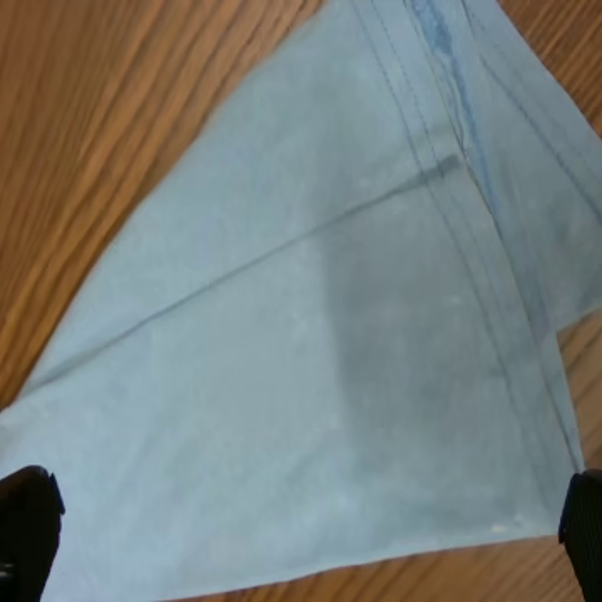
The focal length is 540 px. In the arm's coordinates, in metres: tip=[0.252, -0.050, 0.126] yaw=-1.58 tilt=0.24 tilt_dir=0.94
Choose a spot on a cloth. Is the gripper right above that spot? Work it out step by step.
Cloth: at (291, 408)
Spot straight below the gripper: (378, 292)
Gap right in the picture ≈ -0.036 m
Gap up in the picture ≈ -0.057 m
Picture right, in the arm's axes = (cos(yaw), sin(yaw)) = (cos(-1.58), sin(-1.58)) = (-0.009, -1.000)
Picture up, in the arm's axes = (-sin(yaw), cos(yaw)) = (1.000, -0.009)
Move = gap right × picture right + gap up × picture up = -0.036 × (-0.009, -1.000) + (-0.057) × (1.000, -0.009) = (-0.057, 0.037) m
Target = tip + move = (0.252, -0.050) + (-0.057, 0.037) = (0.195, -0.013) m
Distance to move = √((-0.057)² + 0.037²) = 0.068 m
Lined up (within 0.02 m)? 0.068 ≥ 0.02, so no
